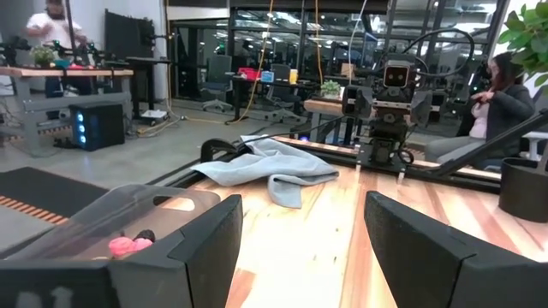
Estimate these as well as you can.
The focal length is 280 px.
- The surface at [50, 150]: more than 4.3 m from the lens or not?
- no
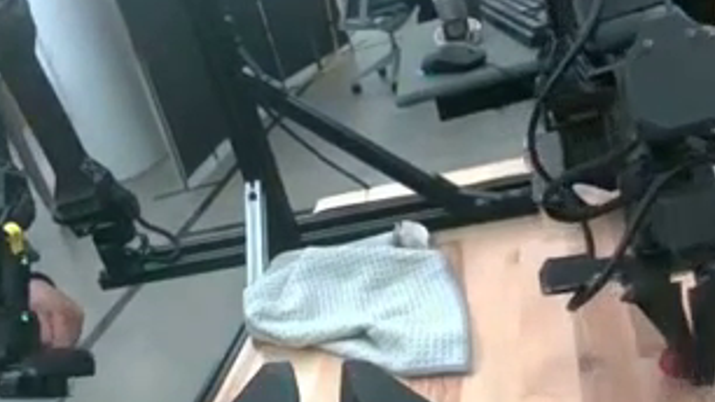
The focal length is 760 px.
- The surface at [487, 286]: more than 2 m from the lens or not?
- no
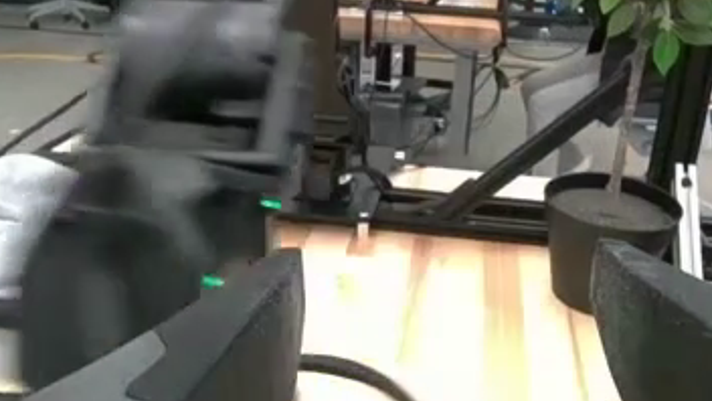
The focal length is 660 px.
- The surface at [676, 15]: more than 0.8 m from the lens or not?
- no
